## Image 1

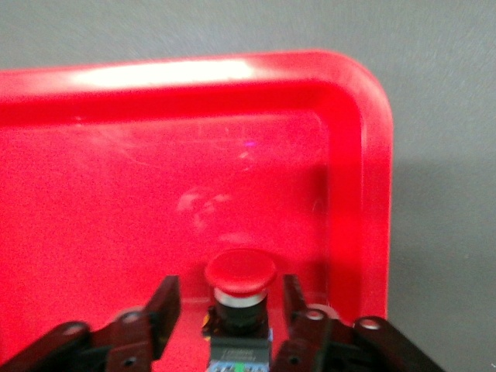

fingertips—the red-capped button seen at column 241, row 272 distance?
0.9 inches
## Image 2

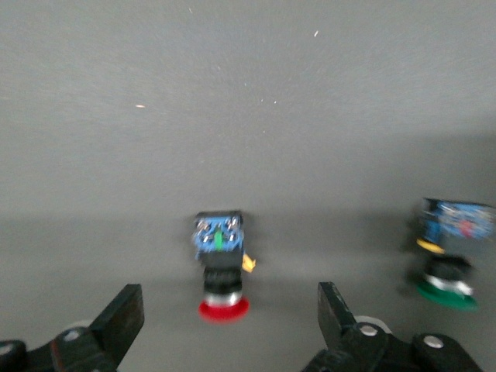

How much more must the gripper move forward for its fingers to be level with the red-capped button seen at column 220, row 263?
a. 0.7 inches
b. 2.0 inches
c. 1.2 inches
b
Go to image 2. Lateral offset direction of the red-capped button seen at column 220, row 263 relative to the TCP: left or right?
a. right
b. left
b
